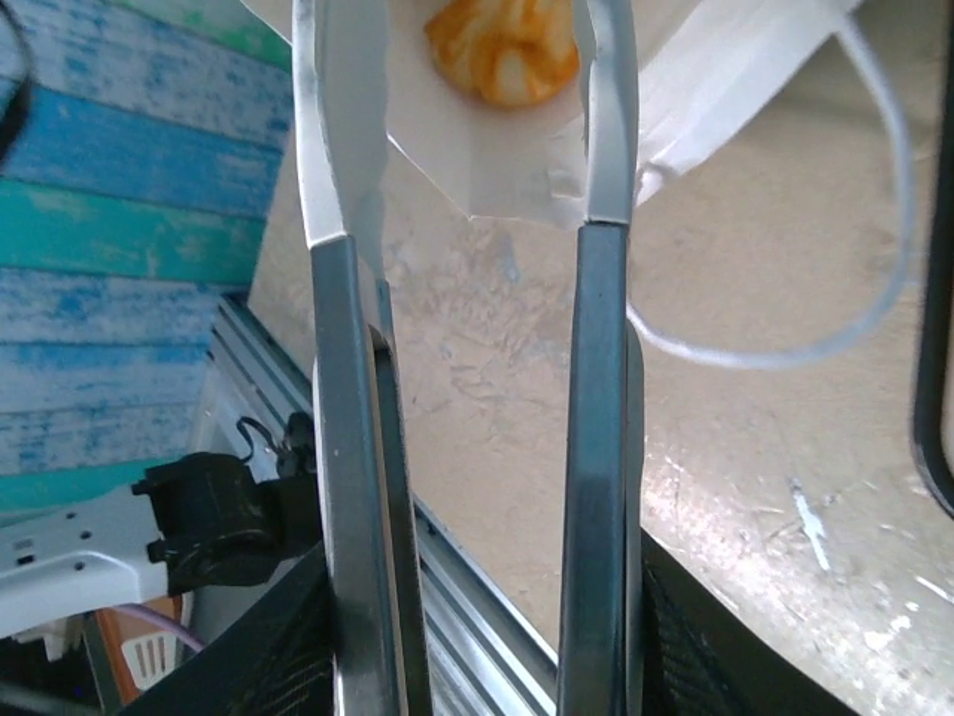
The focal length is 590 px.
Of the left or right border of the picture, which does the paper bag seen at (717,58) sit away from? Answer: left
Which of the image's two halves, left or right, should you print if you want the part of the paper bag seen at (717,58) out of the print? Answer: left
